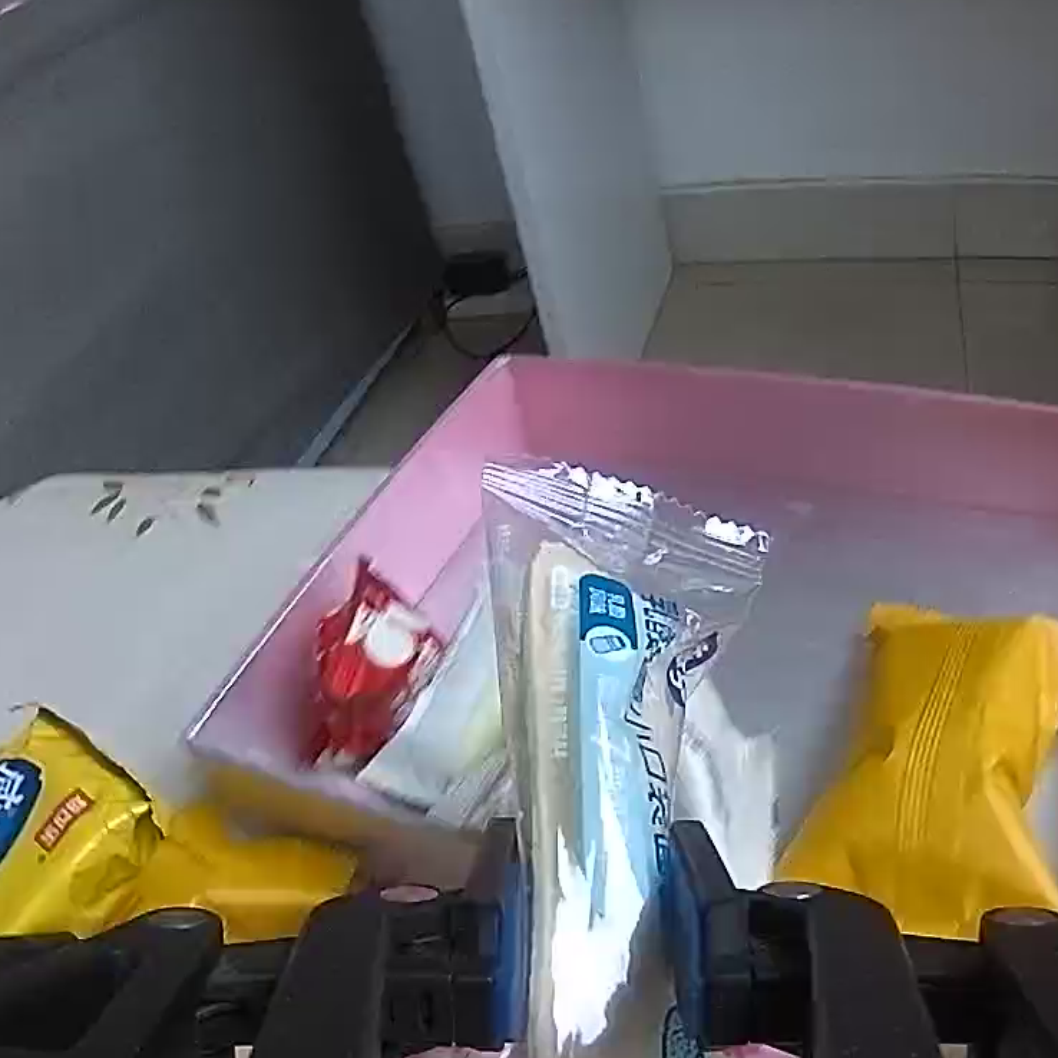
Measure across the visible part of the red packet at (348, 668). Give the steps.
Physical span: about 2.9 cm
Opposite edges: (314, 647), (407, 704)
Span in the image = sqrt((407 - 314)^2 + (704 - 647)^2) = 109 px
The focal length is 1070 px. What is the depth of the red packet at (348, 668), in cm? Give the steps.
Depth = focal length * physical span / span in the image = 1070 * 2.9 / 109 = 28.5 cm
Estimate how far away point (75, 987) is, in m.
0.075
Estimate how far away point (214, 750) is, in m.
0.271
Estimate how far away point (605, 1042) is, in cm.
11.7
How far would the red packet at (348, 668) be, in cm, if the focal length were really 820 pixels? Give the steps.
Depth = focal length * physical span / span in the image = 820 * 2.9 / 109 = 21.8 cm
